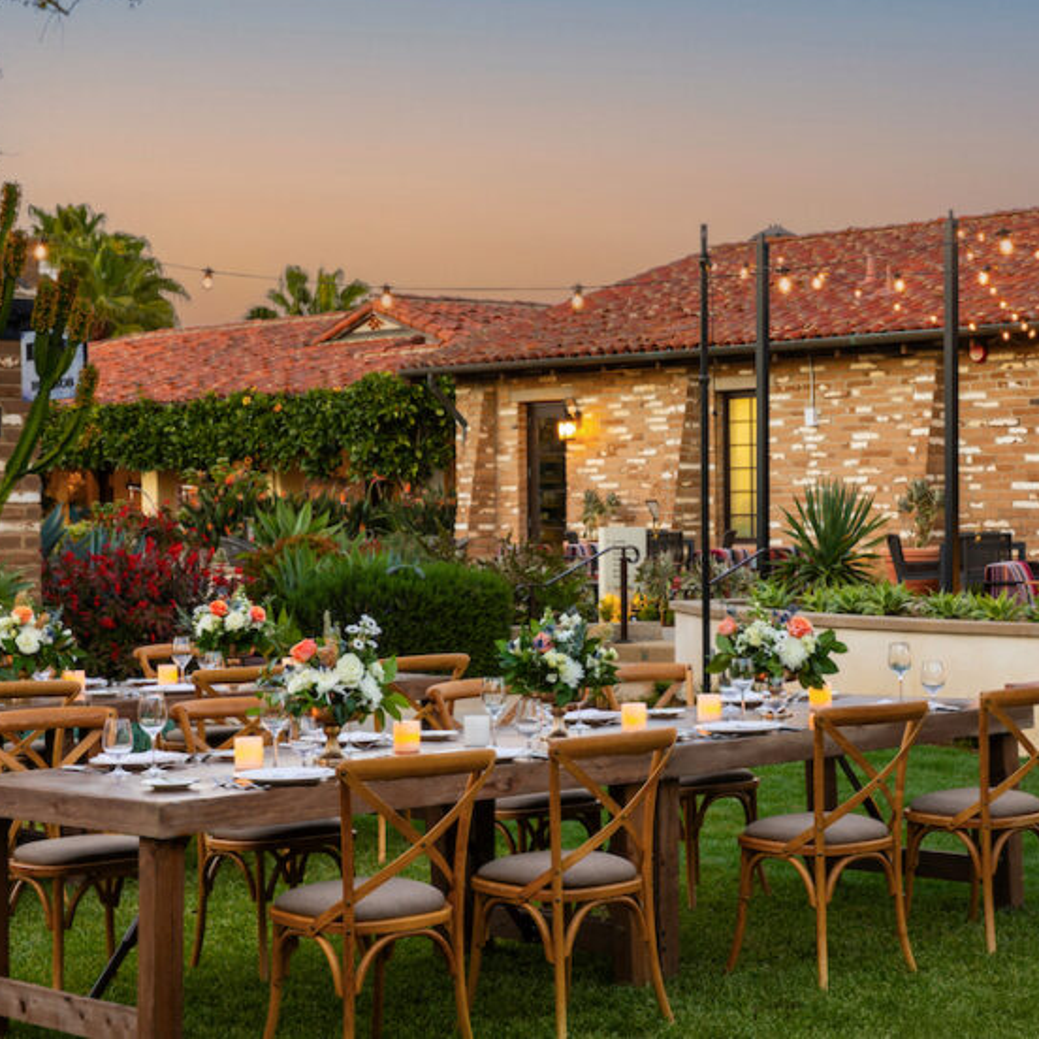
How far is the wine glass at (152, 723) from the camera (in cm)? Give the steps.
Edge pixels: (156, 691), (151, 755)
Real size ≈ 19.1 cm
Size in the image = √((156 − 151)² + (755 − 691)²) = 64 px
Focal length ≈ 2040 px
Distance = focal length × real size / size in the image = 2040 × 19.1 / 64 = 608.8 cm
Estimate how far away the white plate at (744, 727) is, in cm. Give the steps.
Edge pixels: (696, 727), (780, 727)
Real size ≈ 29.7 cm
Size in the image = 780 − 696 = 84 px
Distance = focal length × real size / size in the image = 2040 × 29.7 / 84 = 721.3 cm
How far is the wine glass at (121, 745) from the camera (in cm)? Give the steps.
Edge pixels: (125, 717), (100, 765)
Real size ≈ 16.0 cm
Size in the image = √((125 − 100)² + (765 − 717)²) = 54 px
Distance = focal length × real size / size in the image = 2040 × 16.0 / 54 = 604.4 cm
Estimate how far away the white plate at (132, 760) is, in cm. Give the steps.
Edge pixels: (88, 759), (186, 759)
Real size ≈ 29.6 cm
Size in the image = 186 − 88 = 98 px
Distance = focal length × real size / size in the image = 2040 × 29.6 / 98 = 616.2 cm
